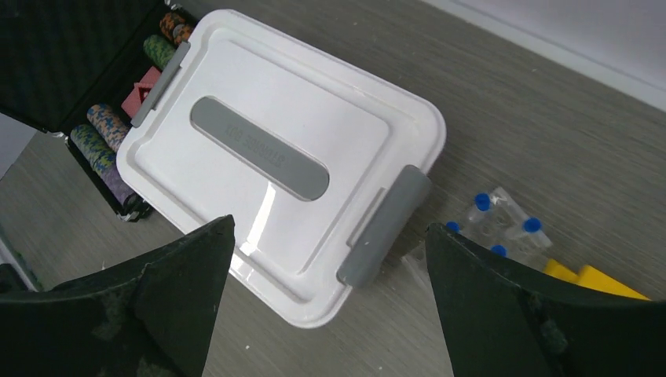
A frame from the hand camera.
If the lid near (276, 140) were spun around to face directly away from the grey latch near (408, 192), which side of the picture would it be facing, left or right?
Left.
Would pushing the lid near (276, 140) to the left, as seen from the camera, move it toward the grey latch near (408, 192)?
No.
